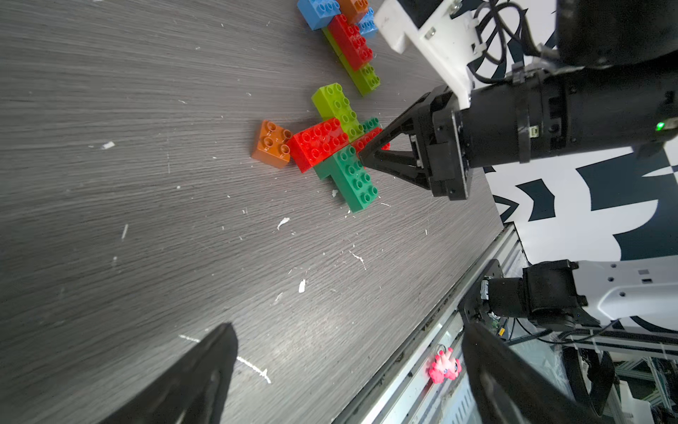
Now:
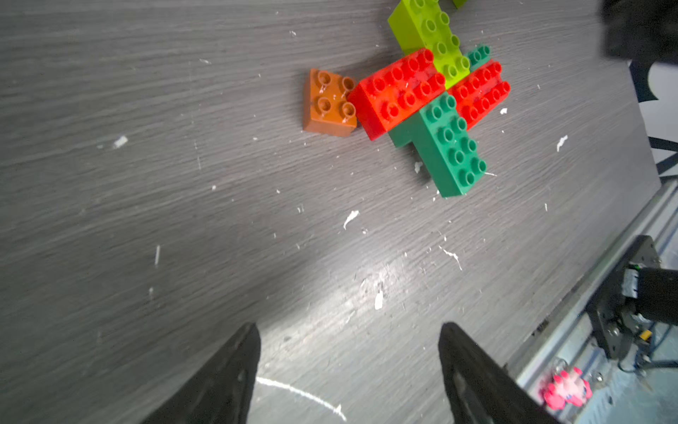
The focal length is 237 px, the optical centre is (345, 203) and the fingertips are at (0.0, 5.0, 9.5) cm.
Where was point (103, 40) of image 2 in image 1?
[107, 76]
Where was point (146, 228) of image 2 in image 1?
[119, 210]
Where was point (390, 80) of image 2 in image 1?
[312, 135]
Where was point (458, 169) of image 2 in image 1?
[360, 192]
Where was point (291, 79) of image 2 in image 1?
[245, 123]
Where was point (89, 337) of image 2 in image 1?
[53, 291]
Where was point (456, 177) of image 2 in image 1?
[359, 197]
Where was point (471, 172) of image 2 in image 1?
[368, 194]
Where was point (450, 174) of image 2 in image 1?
[355, 195]
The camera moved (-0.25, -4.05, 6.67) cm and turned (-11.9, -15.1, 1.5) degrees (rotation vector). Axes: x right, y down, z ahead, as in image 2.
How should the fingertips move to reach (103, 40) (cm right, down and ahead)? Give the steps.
In image 1: (107, 76)
Lens distortion: small
Corrected for the turn = (107, 76) rotated by (11.9, 15.1, -1.5) degrees = (185, 45)
Disparity in x = 185 - 103 = 82 px
Pixels from centre = 185 - 345 = -160 px
Depth = (focal length * move right - pixels from centre * move ahead) / disparity = (237 * (-0.25) - (-160) * 6.67) / 82 = (-59.25 - (-1067.2)) / 82 = 1007.95 / 82 = 12.3 cm
Right of the camera: about -12.6 cm
Down from the camera: about -8.0 cm
Offset = (right, down, depth) - fingertips = (-12.6, -8.0, 12.3) - (0.0, 5.0, 9.5) = (-12.6, -13.0, 2.8) cm
Is that point where the fingertips would close? no
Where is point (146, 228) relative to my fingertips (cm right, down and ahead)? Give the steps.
In image 1: (119, 210)
Lens distortion: small
Corrected for the turn = (119, 210) rotated by (11.9, 15.1, -1.5) degrees = (214, 167)
Disparity in x = 214 - 146 = 68 px
Pixels from centre = 214 - 345 = -131 px
Depth = (focal length * move right - pixels from centre * move ahead) / disparity = (237 * (-0.25) - (-131) * 6.67) / 68 = (-59.25 - (-873.77)) / 68 = 814.52 / 68 = 12.0 cm
Right of the camera = (x - centre x) * depth / focal length = (146 - 345) * 12.0 / 237 = -10.1 cm
Down from the camera = (y - centre y) * depth / focal length = (228 - 203) * 12.0 / 237 = 1.3 cm
Offset = (right, down, depth) - fingertips = (-10.1, 1.3, 12.0) - (0.0, 5.0, 9.5) = (-10.1, -3.7, 2.5) cm
Is that point where the fingertips would close? no
